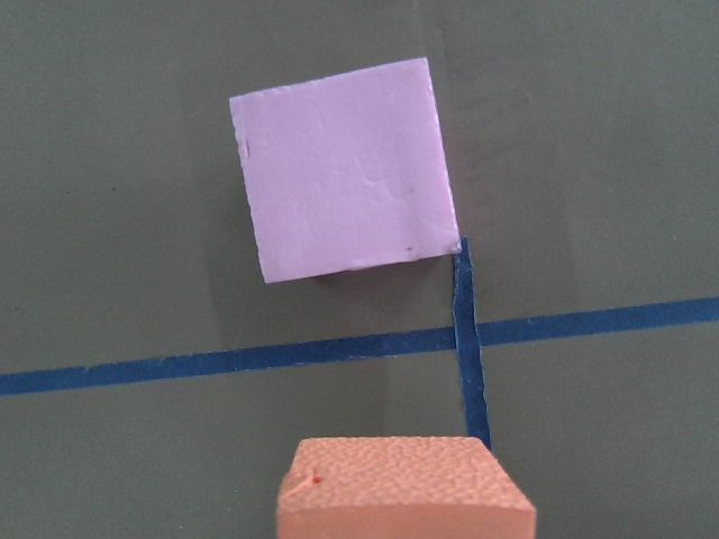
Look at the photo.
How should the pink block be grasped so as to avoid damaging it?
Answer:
It should be gripped gently and evenly on two opposite sides, as its surface already shows small dents.
Which is closer to the camera if you compare the pink block located at x=342, y=168 and the spot located at x=404, y=489?
Answer:
spot located at x=404, y=489
What's the range from the camera to pixel x=519, y=209? Use millimeters. Roughly is fine. Leave out the unit.
Answer:
213
Estimate the distance between the camera and pixel x=108, y=172. Use millimeters. Roughly is fine. Leave out the unit.
Answer:
225
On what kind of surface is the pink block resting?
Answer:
A flat, plain grey surface
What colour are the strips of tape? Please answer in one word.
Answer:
Blue
Estimate how far from the lens pixel x=340, y=192 is. Use millimeters. Roughly is fine. Leave out the unit.
Answer:
159
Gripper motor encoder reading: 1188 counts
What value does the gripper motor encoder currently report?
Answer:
The gripper motor encoder reports 1188 counts.
